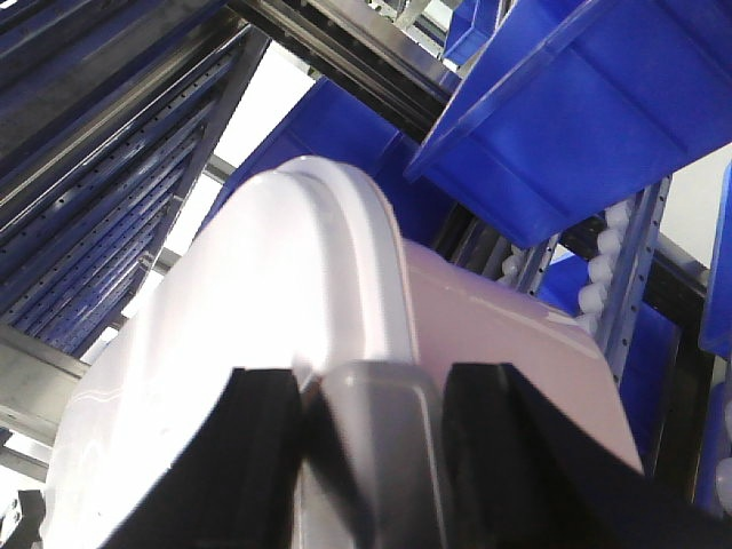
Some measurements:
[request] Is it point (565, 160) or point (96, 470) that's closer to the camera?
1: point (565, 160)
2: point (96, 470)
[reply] 2
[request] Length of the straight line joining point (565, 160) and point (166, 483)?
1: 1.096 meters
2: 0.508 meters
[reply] 2
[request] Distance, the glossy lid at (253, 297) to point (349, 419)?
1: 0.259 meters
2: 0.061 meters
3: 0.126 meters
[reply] 2
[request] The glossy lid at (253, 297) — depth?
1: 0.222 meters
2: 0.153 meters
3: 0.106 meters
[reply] 2
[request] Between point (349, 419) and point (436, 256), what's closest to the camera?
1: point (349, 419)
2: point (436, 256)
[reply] 1
